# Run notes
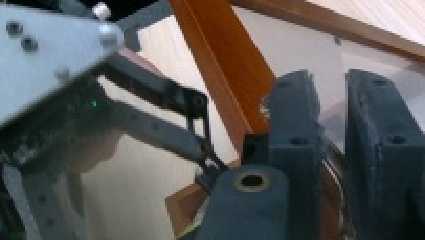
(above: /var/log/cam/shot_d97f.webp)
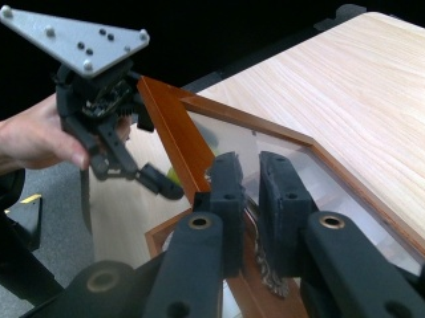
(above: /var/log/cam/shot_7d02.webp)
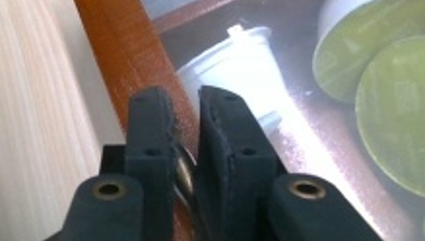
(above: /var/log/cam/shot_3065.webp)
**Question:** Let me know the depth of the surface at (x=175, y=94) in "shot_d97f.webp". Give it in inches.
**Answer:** 8.3 in.

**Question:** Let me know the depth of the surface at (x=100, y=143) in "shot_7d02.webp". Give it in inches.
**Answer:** Depth: 9.4 in.

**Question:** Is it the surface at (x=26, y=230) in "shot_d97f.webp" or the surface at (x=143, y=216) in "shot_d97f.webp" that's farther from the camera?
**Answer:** The surface at (x=143, y=216) in "shot_d97f.webp" is farther.

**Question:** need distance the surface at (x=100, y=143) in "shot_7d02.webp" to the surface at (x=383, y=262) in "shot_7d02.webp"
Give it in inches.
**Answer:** Straight line: 8.8 in.

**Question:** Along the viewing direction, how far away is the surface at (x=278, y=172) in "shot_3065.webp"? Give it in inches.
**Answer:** The surface at (x=278, y=172) in "shot_3065.webp" sits about 3.3 in away.

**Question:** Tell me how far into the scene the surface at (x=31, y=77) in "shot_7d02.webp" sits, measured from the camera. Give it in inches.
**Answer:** Maybe 31.5 in.

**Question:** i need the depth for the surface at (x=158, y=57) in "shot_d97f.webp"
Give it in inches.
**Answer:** 19.2 in.

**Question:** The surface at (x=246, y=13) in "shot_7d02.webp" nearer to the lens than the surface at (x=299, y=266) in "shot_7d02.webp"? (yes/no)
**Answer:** no

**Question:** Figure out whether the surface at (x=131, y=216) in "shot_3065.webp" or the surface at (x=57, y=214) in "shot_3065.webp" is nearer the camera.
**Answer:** The surface at (x=131, y=216) in "shot_3065.webp", it seems.

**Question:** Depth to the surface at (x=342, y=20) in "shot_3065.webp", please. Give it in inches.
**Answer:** It's roughly 6.0 in from the lens.

